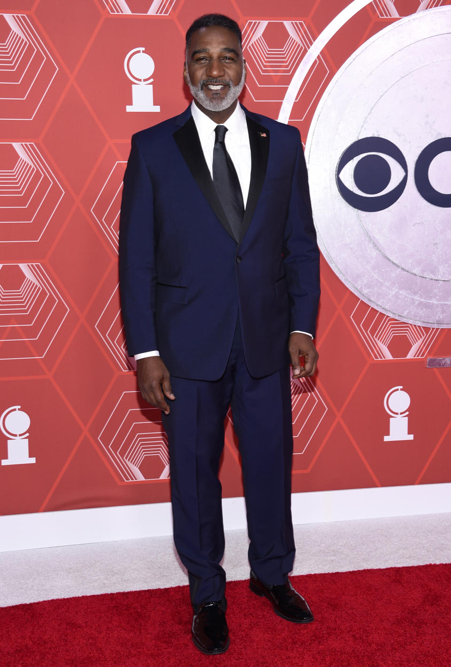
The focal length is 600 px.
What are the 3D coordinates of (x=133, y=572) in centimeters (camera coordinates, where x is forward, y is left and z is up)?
(217, 33, -87)

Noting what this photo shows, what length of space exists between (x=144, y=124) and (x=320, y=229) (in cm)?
78

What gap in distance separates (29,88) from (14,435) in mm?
1303

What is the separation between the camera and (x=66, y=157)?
2211mm

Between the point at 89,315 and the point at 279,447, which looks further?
the point at 89,315

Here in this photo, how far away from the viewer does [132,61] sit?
7.20 ft

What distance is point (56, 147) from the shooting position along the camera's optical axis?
220cm

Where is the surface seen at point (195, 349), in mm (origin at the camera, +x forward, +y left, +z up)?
(1733, 88, -48)

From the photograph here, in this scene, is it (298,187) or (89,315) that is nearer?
(298,187)

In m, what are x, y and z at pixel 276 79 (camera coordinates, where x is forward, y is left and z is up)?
(2.27, -0.19, 0.96)

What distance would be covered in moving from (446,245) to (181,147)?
1268 millimetres

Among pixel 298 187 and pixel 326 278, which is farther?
pixel 326 278

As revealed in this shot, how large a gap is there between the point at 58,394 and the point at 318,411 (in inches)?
41.7

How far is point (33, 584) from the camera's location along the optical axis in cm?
211

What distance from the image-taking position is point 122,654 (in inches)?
66.3

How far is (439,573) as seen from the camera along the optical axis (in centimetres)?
208

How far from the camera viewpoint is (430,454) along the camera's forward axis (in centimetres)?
261

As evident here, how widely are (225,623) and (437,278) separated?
1554 millimetres

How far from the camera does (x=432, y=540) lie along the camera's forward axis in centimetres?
237

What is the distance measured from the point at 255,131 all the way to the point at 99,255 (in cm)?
81

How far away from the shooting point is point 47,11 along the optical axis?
6.98 ft
